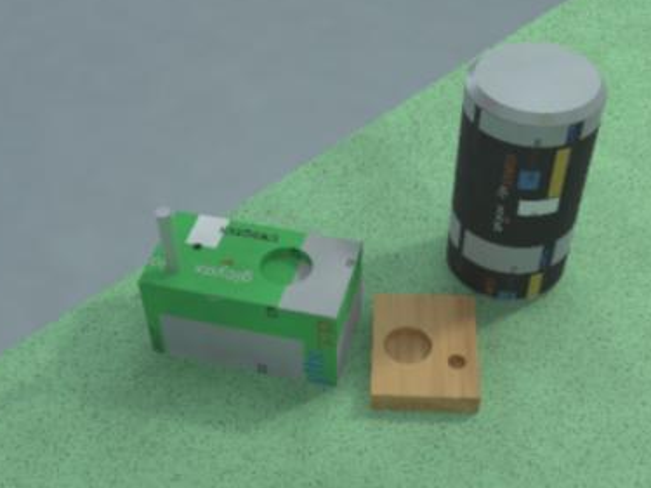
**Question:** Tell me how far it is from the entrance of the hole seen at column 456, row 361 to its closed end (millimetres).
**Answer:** 6 mm

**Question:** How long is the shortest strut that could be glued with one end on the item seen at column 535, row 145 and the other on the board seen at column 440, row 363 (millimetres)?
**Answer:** 9 mm

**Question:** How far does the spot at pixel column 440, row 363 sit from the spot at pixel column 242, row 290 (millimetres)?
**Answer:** 104 mm

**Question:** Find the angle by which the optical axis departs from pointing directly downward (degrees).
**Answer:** 47 deg

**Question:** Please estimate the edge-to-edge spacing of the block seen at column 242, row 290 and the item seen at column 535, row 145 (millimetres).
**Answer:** 56 mm

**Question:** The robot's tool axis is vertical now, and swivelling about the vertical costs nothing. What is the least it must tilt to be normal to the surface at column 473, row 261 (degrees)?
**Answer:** 90 deg

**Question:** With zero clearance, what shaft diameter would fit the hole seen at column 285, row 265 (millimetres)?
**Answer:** 26 mm

